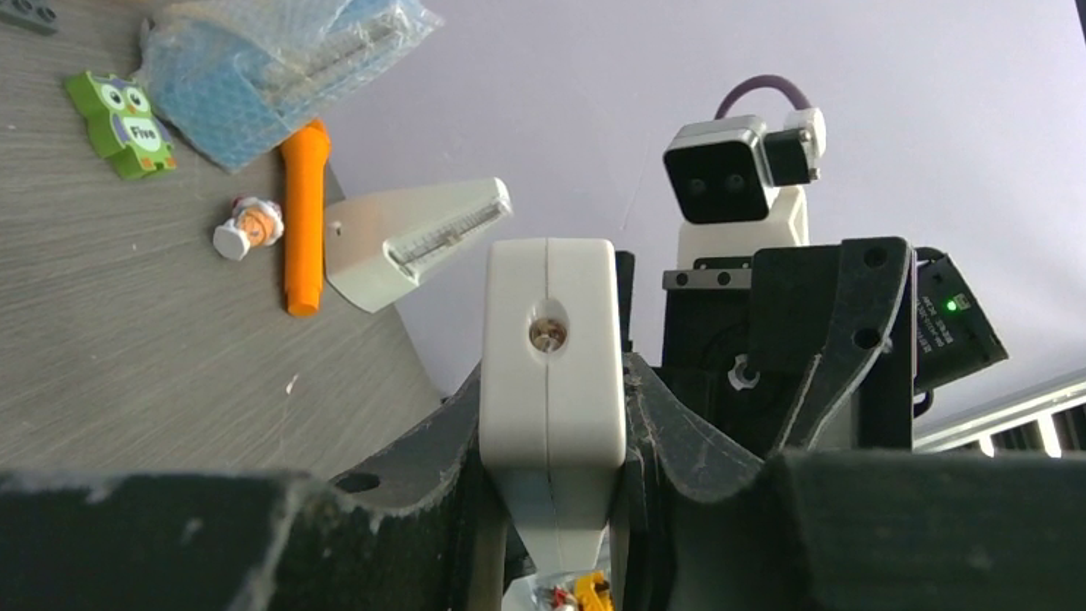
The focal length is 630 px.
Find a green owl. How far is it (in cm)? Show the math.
Position in the image: (130, 138)
Endpoints: (101, 77), (146, 175)
Apparent size = sqrt((146 - 101)^2 + (175 - 77)^2) = 108 px
Real size: about 7.0 cm
Depth = focal length * real size / apparent size = 630 * 7.0 / 108 = 40.8 cm
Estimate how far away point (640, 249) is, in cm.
82.9
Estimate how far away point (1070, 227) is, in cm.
81.5
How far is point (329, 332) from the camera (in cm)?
62.1
